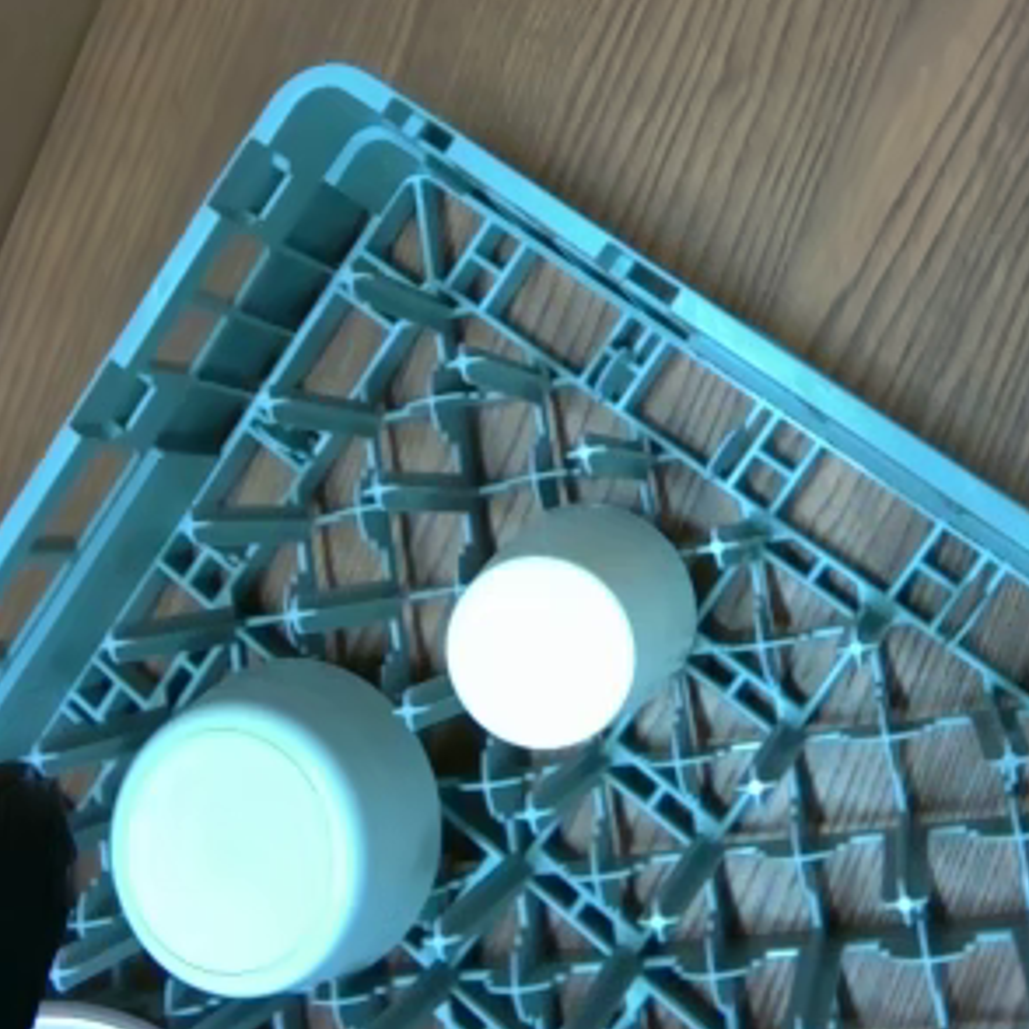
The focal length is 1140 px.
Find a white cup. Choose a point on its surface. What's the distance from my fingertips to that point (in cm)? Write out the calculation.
Where the fingertips would meet: pixel (593, 828), depth ~ 9.5 cm
White cup: pixel (579, 610), depth ~ 33.0 cm
Forward = object depth - fingertip depth = 33.0 - 9.5 = 23.5 cm
Right of the fingertips ~ -0.5 cm
Down from the fingertips ~ 2.3 cm
Distance = sqrt(forward**2 + right**2 + down**2) = sqrt(23.5**2 + (-0.5)**2 + 2.3**2) = 23.6 cm
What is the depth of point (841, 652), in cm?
42.4
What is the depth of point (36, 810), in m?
0.09
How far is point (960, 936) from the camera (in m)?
0.41
